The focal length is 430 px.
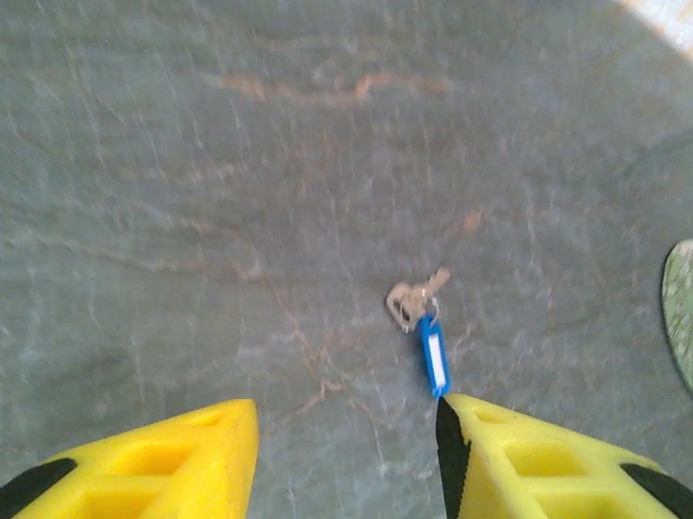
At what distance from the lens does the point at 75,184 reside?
177 millimetres

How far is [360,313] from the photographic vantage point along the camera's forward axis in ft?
0.76

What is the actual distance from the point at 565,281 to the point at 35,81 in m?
0.35

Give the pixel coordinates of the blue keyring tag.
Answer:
(433, 357)

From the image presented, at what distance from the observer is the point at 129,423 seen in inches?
6.61

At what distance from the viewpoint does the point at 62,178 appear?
0.17 meters

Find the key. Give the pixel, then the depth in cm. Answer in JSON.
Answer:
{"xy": [412, 300], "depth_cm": 24.7}

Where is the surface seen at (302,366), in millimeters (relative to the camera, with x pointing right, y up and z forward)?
(-19, -52, 208)

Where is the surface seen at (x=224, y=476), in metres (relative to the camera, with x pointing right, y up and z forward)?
(-0.020, -0.038, 0.074)

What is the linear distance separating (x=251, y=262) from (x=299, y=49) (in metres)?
0.13

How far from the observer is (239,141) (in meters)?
0.22

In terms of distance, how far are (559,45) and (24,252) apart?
17.93 inches

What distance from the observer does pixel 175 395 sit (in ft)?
0.58

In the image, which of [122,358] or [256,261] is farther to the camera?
[256,261]

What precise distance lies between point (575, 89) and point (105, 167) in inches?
16.03

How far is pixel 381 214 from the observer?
253 mm

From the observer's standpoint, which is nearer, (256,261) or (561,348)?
(256,261)

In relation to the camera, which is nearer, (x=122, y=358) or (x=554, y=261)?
(x=122, y=358)

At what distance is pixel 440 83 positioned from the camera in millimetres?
305
